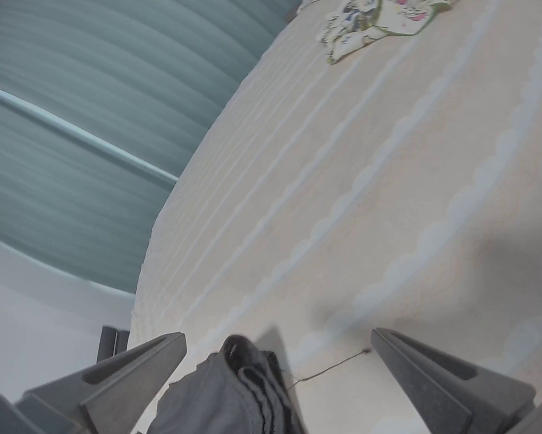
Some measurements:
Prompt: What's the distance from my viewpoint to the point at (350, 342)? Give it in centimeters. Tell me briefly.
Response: The point at (350, 342) lies at roughly 11.5 centimeters from the camera.

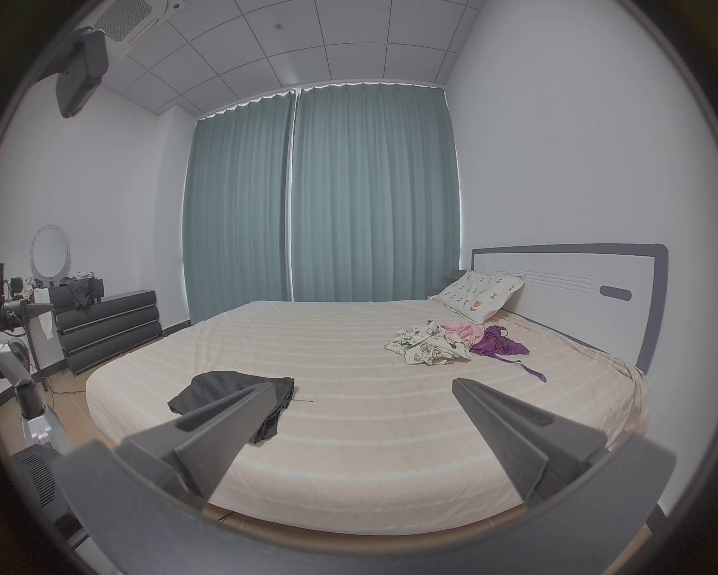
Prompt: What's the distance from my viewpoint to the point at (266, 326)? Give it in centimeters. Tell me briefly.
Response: The point at (266, 326) lies at roughly 102.6 centimeters from the camera.

